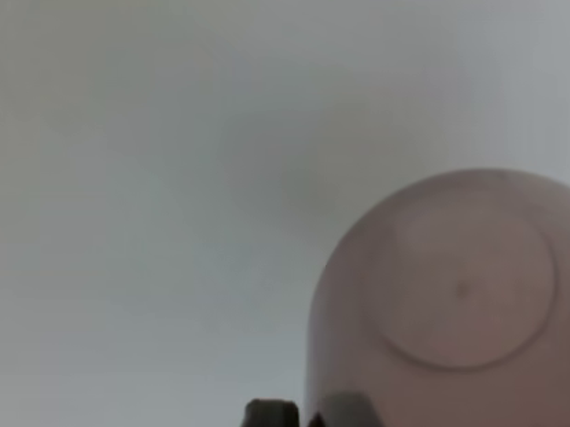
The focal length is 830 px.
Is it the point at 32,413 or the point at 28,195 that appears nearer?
the point at 28,195

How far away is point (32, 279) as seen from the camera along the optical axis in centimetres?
20.5

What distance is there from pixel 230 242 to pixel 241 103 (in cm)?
3.5

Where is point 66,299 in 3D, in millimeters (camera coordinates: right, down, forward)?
(-54, 22, 208)

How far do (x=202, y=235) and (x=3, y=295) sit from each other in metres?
0.051

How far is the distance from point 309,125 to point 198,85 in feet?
0.092

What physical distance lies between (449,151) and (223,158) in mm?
56

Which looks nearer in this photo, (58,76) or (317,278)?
(58,76)

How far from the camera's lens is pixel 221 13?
0.187 m

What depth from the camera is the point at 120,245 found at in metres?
0.204

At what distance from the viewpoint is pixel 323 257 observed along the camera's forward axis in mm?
213

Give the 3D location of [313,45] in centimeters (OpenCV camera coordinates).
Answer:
(0.7, -3.9, 19.3)

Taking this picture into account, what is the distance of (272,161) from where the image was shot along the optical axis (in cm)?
20.2

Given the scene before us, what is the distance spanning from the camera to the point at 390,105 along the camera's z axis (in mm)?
200

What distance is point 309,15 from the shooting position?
19.0cm

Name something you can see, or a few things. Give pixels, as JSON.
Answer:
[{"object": "cup", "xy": [488, 317]}]

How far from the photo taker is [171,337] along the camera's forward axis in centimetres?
21.6
